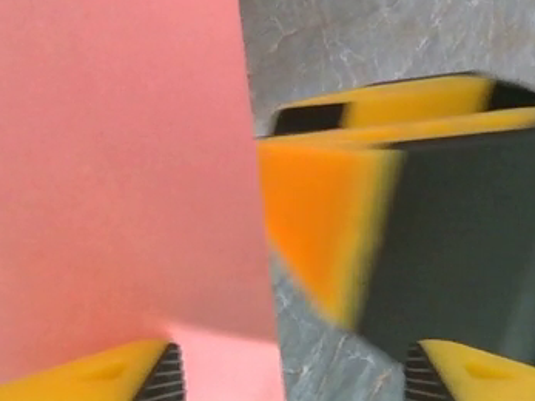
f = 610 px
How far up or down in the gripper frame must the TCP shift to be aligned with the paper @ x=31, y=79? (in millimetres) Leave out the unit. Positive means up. 43
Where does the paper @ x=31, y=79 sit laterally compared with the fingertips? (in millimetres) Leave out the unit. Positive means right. -37
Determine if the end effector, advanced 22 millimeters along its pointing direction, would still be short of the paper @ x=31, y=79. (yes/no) No
